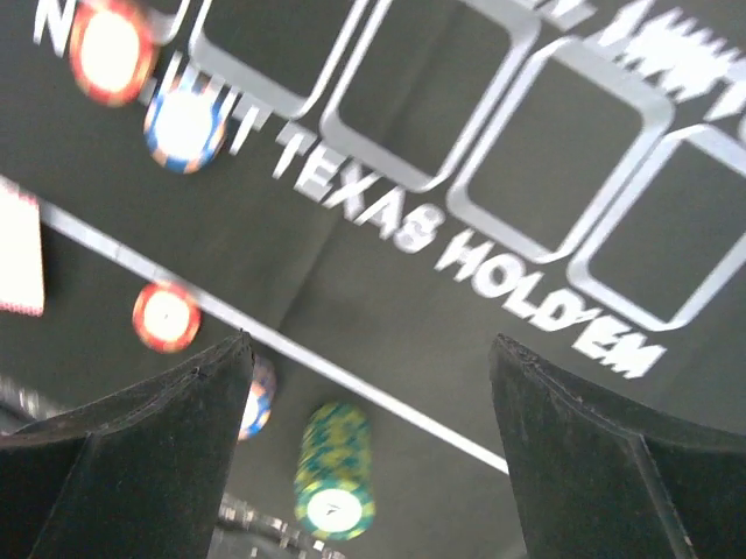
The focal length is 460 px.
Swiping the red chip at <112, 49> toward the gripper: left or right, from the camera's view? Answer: right
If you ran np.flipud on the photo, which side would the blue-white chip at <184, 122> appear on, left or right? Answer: left
